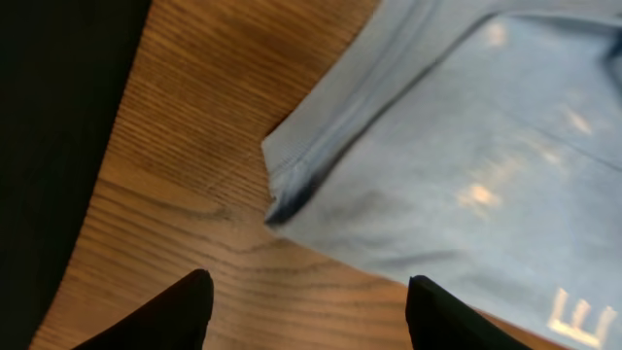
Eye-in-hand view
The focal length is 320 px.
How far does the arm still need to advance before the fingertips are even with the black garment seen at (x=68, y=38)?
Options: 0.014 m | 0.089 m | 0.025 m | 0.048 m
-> 0.089 m
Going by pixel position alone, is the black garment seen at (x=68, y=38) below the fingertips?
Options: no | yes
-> no
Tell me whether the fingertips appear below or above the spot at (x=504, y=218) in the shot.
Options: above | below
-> below
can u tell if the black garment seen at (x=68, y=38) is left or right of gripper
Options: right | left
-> left
